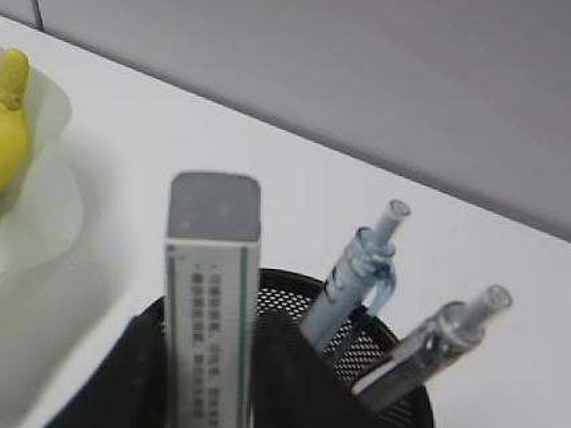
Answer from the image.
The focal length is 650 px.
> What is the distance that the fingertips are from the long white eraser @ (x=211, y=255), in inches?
1.0 inches.
